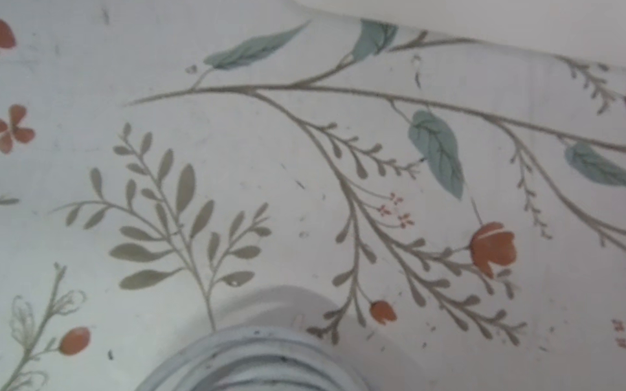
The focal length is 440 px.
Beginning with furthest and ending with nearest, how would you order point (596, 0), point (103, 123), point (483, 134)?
point (103, 123), point (483, 134), point (596, 0)

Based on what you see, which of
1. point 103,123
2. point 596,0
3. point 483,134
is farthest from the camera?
point 103,123

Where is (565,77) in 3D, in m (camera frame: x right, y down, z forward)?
(0.066, -0.029, 0.106)

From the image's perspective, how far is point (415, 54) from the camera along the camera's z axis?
11.6cm

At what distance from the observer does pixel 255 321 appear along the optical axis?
4.28 inches

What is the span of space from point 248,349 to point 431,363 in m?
0.043

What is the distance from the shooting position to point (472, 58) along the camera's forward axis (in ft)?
0.369

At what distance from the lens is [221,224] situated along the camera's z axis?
11.7cm

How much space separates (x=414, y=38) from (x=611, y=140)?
0.187 ft

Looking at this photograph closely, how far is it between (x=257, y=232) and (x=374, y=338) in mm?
39

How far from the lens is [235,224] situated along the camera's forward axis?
11.6 cm

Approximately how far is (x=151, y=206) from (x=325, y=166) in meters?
0.046

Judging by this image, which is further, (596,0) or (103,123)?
(103,123)

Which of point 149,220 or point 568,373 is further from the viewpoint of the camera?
point 149,220

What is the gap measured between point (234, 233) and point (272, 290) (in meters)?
0.017

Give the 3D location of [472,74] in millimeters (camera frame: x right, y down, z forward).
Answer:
(42, -30, 112)

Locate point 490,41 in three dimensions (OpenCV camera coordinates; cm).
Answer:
(4.6, -3.7, 10.9)

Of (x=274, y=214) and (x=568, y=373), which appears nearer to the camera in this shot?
(x=568, y=373)

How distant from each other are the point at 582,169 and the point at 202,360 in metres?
0.102

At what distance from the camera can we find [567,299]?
0.306 feet

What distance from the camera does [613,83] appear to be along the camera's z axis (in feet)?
0.337

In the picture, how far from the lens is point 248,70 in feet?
0.410

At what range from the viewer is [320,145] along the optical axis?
0.380 feet
